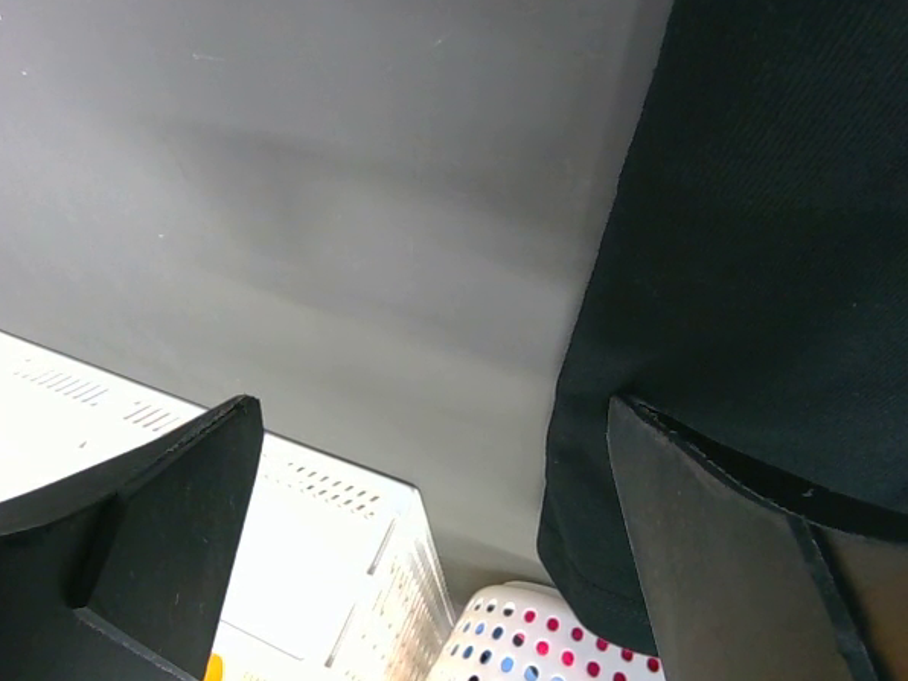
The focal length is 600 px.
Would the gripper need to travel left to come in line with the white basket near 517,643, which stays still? Nope.
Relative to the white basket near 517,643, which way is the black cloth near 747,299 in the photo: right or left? Right.
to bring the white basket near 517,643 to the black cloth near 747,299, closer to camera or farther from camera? Closer.
